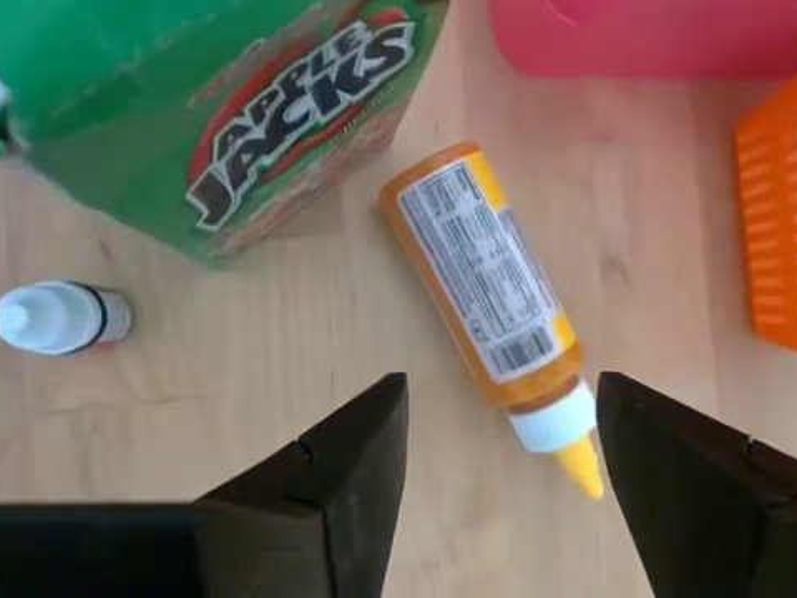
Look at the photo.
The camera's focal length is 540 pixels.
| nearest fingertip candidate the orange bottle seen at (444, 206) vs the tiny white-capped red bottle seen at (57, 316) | the orange bottle |
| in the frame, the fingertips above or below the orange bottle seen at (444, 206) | below |
